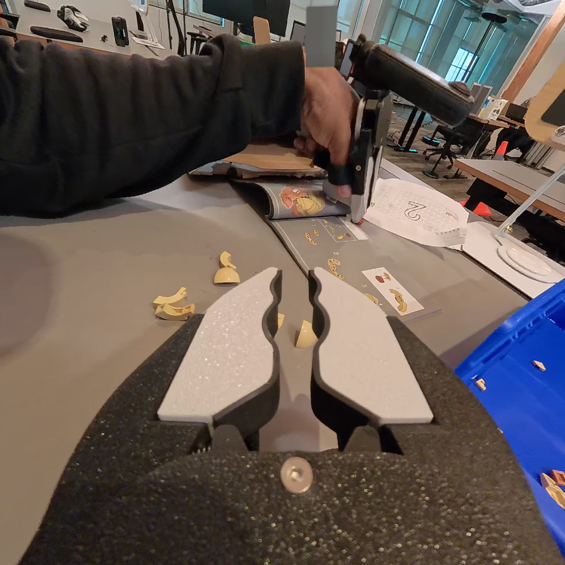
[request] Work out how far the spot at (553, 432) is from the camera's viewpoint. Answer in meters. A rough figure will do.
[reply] 0.19 meters
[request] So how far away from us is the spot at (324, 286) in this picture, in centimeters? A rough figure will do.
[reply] 11 centimeters
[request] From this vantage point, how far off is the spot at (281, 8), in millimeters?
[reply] 4840 millimeters
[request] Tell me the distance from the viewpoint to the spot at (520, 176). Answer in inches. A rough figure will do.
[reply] 59 inches
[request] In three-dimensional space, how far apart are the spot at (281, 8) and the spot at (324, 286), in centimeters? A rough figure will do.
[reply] 672 centimeters
